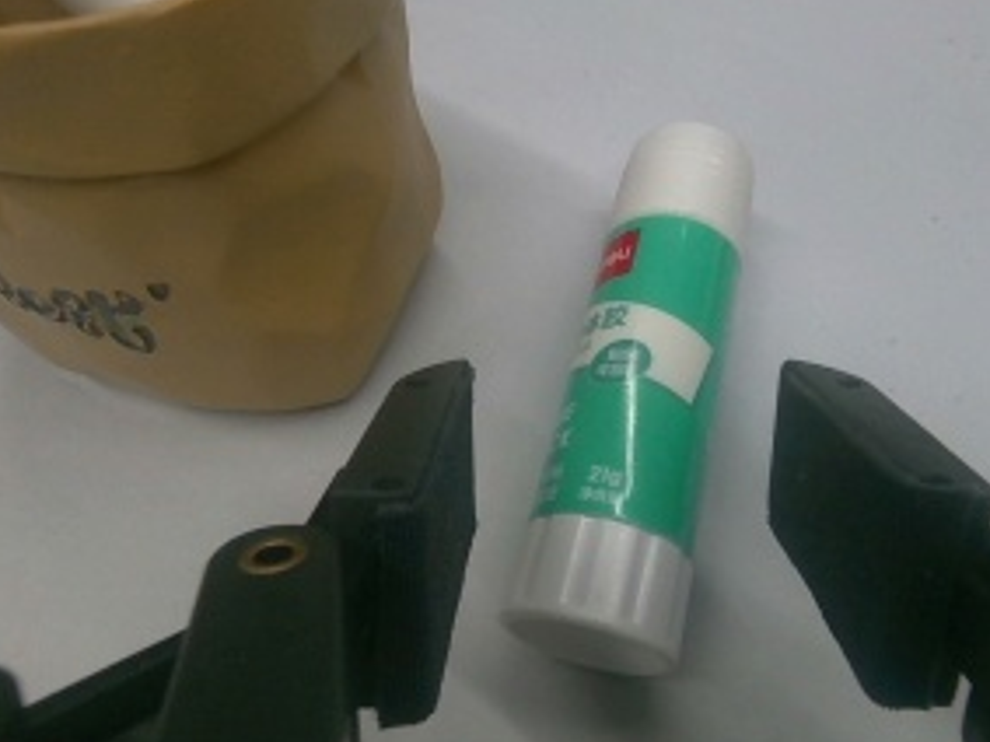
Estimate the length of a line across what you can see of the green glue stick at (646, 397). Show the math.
Real size: about 2.2 cm
Edge pixels: (568, 385), (710, 407)
Size in the image = sqrt((710 - 568)^2 + (407 - 385)^2) = 144 px
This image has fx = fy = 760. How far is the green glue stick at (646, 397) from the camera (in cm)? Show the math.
Distance from the camera = focal length * real size / size in the image = 760 * 2.2 / 144 = 11.6 cm
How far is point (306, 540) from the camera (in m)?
0.066
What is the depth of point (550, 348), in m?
0.145
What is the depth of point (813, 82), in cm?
18.8
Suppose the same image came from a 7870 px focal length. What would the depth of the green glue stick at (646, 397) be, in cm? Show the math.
Distance from the camera = focal length * real size / size in the image = 7870 * 2.2 / 144 = 120.2 cm
